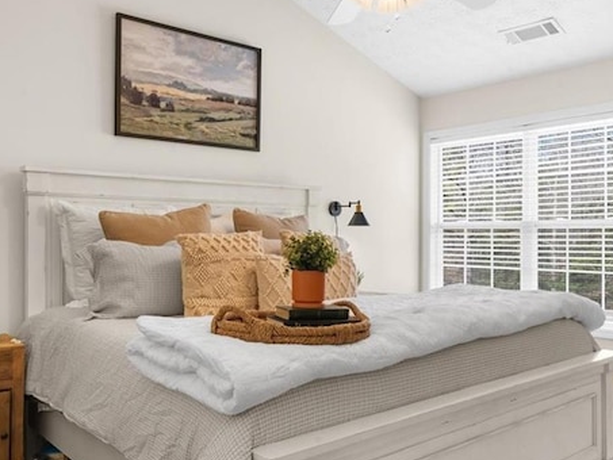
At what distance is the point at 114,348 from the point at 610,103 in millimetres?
3448

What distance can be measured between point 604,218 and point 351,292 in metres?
2.02

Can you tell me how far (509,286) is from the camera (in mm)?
4541

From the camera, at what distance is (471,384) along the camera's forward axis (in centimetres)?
193

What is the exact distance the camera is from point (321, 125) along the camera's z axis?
4361 mm

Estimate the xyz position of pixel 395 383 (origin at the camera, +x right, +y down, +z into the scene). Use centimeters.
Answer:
(25, 43, 170)

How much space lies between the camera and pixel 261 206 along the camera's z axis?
153 inches

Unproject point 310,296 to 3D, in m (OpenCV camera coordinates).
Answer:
(0.01, 0.20, 1.77)

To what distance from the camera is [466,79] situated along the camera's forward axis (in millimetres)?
4597

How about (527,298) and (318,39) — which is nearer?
(527,298)

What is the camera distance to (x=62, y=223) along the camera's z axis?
9.90 feet

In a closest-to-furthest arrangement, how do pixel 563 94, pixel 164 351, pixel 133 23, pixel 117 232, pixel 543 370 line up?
pixel 164 351 → pixel 543 370 → pixel 117 232 → pixel 133 23 → pixel 563 94

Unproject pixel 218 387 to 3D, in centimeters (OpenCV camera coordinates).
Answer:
(-20, 37, 142)

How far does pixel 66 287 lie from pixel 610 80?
3524 millimetres

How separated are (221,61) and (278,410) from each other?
9.20 ft

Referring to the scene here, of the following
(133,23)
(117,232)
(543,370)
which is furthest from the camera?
(133,23)

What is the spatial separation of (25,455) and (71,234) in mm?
1060

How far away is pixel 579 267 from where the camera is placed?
13.6 feet

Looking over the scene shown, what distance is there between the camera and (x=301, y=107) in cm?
424

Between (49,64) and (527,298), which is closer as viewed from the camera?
(527,298)

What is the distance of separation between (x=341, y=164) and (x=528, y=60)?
146 centimetres

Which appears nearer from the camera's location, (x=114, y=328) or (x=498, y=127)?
(x=114, y=328)

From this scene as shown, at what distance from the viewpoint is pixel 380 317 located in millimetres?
2024
